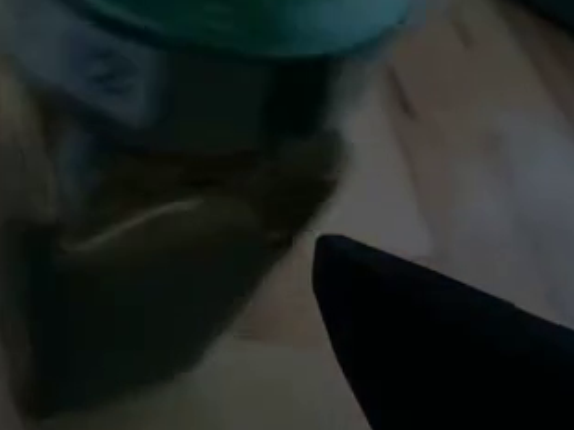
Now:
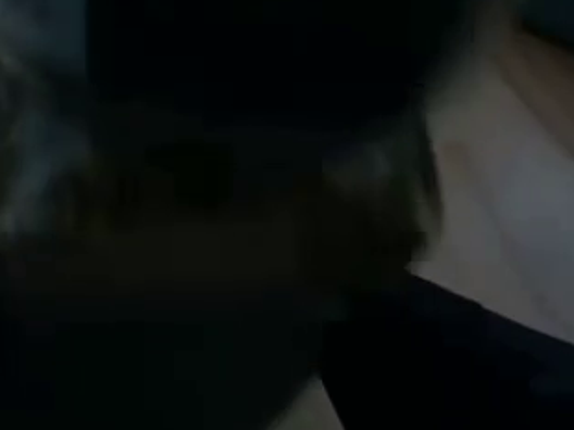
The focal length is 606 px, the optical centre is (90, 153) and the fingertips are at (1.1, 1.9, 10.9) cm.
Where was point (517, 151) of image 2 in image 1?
[539, 142]
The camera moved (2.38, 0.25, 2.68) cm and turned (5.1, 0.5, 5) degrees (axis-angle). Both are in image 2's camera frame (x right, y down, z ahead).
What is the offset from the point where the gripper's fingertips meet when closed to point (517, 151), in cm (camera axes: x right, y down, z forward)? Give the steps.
In image 1: (539, 142)
Lens distortion: small, but the point shifts too little to triangulate reliably
Depth by eye ~ 18.2 cm
Right of the camera ~ 13.0 cm
Down from the camera ~ -0.1 cm
From the fingertips = (right, down, depth) - fingertips = (13.0, -0.1, 18.2) - (1.1, 1.9, 10.9) = (11.9, -2.0, 7.3) cm
Would the fingertips close on that exact spot? no
